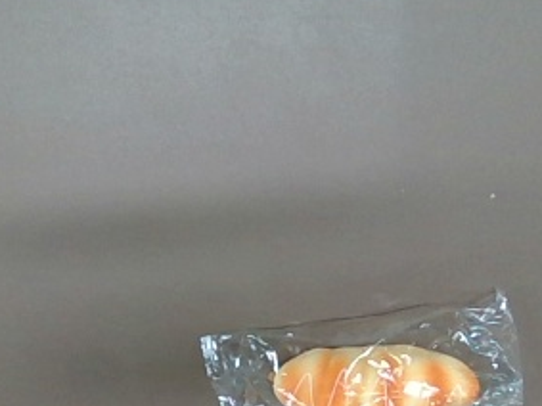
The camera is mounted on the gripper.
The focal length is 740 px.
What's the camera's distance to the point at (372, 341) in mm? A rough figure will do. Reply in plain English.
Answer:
The point at (372, 341) sits about 483 millimeters away.
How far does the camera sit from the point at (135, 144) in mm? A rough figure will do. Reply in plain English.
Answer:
It's about 466 millimeters away.
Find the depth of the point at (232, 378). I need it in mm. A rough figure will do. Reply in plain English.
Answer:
Depth: 485 millimeters.
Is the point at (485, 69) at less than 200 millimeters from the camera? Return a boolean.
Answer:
False
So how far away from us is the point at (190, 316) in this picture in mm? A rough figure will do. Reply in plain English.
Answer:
I'd say 483 millimeters.
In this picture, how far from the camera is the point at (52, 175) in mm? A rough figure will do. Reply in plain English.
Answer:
Estimated at 463 millimeters.
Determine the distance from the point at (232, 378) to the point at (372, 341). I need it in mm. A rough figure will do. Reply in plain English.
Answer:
Close to 94 millimeters.
